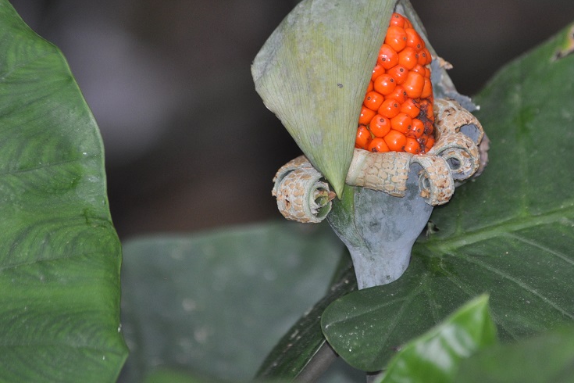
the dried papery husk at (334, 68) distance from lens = 39.4 centimetres
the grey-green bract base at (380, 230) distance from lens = 41.9 centimetres
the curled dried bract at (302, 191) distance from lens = 40.1 centimetres
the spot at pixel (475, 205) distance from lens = 46.6 centimetres
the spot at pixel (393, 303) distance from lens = 41.7 centimetres
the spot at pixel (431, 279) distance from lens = 42.9 centimetres
